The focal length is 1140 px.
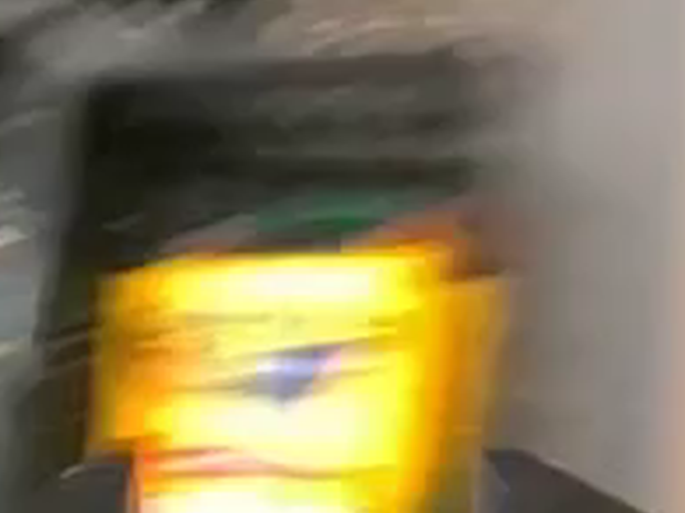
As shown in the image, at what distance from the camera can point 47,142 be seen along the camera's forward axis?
10.13 inches

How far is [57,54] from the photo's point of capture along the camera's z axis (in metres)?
0.266

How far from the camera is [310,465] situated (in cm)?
23.6

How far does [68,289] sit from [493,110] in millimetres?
106

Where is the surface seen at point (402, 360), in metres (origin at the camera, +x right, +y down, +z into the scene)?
(0.011, 0.021, 0.233)

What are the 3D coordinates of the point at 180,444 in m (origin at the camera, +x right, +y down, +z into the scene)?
(-0.036, 0.042, 0.251)

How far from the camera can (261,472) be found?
24.1 centimetres

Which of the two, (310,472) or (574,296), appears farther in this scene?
(574,296)

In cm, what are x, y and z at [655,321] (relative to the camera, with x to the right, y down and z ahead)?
(9.8, 2.1, 37.6)

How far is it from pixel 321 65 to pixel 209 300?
58 mm

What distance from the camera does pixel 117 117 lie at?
0.866ft

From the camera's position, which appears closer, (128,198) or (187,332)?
(187,332)

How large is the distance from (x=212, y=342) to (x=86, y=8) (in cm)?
8.8

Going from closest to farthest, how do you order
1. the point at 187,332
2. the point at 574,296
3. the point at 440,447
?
the point at 440,447 < the point at 187,332 < the point at 574,296

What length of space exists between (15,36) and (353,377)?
0.120 metres

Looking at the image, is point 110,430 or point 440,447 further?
point 110,430

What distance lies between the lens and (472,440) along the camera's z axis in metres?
0.241

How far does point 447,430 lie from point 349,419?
20mm

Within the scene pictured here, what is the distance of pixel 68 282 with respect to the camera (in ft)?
0.857

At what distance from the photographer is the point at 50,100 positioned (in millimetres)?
259

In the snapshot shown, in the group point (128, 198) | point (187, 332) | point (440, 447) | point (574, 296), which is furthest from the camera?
point (574, 296)

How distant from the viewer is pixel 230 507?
0.242 m

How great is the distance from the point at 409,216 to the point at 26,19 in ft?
0.341
